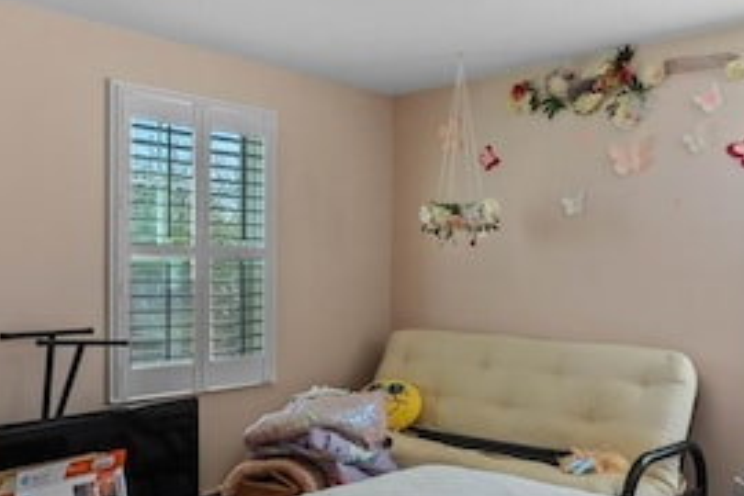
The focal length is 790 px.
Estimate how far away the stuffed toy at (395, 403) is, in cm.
433.6
